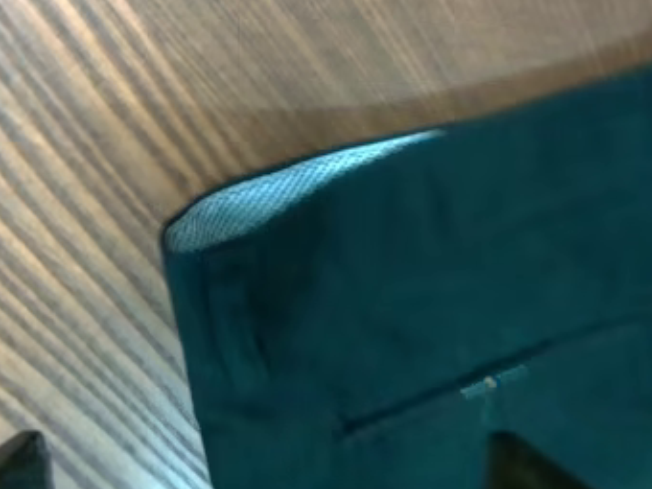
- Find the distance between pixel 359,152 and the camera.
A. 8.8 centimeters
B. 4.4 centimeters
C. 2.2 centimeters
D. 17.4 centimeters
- D. 17.4 centimeters
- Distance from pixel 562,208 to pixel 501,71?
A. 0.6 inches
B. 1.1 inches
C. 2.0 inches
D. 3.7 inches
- C. 2.0 inches
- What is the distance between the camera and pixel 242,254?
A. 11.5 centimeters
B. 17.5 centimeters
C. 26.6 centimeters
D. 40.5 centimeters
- B. 17.5 centimeters
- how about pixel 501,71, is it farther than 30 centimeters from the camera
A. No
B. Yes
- A. No
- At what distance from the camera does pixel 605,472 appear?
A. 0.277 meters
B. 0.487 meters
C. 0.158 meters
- A. 0.277 meters
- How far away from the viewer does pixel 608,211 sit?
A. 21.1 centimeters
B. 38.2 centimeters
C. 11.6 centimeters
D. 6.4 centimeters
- A. 21.1 centimeters
